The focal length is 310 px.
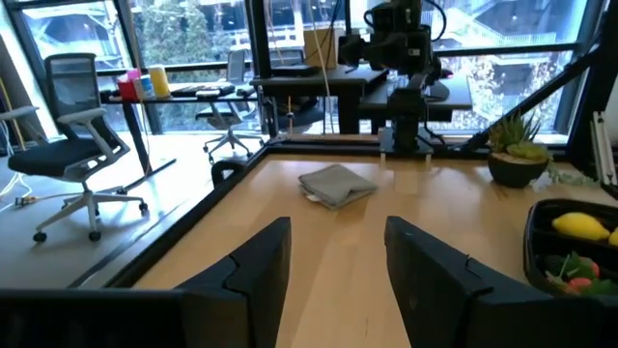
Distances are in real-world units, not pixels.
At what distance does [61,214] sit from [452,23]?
134.70 inches

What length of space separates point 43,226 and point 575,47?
14.055ft

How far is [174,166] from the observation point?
9.769 feet

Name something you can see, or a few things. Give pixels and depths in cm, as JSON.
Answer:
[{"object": "lemon", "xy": [579, 225], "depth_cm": 42.0}]

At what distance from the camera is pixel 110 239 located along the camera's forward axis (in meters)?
1.970

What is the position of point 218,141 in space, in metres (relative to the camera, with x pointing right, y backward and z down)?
(-0.930, -3.127, -0.358)

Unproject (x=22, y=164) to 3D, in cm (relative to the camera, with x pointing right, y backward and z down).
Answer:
(-176.1, -188.4, -7.7)

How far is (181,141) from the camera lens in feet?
11.173

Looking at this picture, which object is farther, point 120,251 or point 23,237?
point 23,237

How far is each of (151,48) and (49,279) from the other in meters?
2.491

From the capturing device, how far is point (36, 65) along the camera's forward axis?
338.7 centimetres

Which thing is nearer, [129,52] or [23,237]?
[23,237]

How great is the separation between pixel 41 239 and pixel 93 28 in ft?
7.787

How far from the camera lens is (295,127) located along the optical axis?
98.36 inches

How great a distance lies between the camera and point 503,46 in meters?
2.736

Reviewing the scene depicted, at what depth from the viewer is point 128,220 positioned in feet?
7.092

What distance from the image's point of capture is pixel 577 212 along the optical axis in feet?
1.476

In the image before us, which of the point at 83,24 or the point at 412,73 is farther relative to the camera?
the point at 83,24
